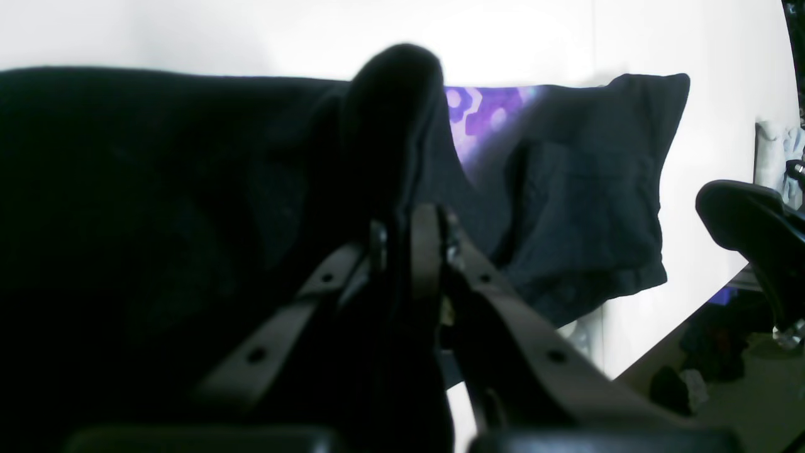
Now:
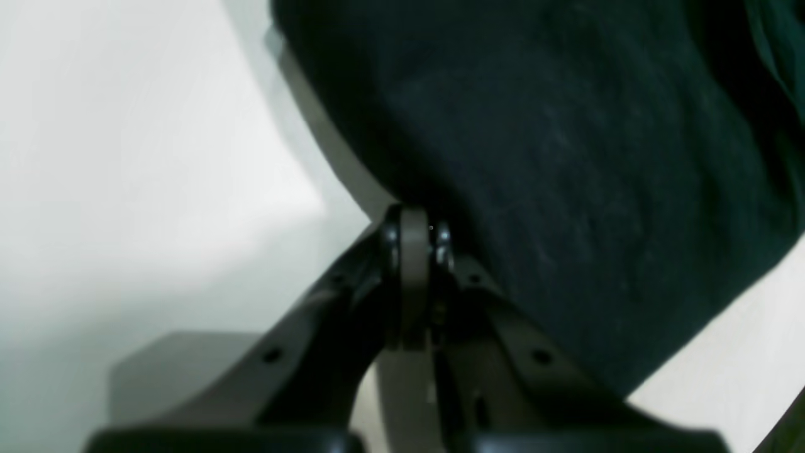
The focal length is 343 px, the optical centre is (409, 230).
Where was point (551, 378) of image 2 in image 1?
on the gripper
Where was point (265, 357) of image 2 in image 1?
on the gripper
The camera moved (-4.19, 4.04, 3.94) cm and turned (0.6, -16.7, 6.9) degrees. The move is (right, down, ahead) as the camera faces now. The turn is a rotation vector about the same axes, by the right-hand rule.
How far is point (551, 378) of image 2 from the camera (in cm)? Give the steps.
Same point in image 1: it moves with the camera, so can't triangulate
Estimated depth ≈ 5.7 cm
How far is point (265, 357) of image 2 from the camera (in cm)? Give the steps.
Same point in image 1: it moves with the camera, so can't triangulate
Estimated depth ≈ 6.3 cm
